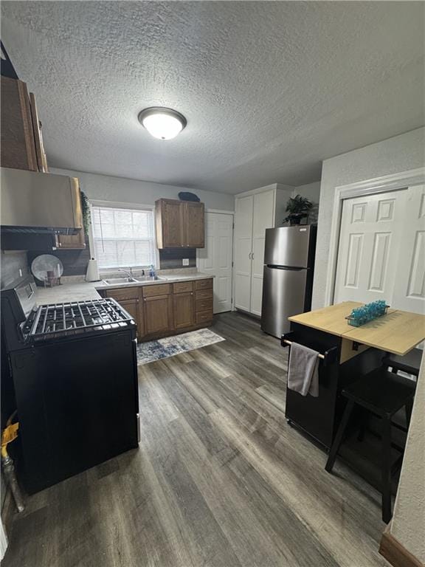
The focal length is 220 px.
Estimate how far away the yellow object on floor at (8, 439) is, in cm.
121.1
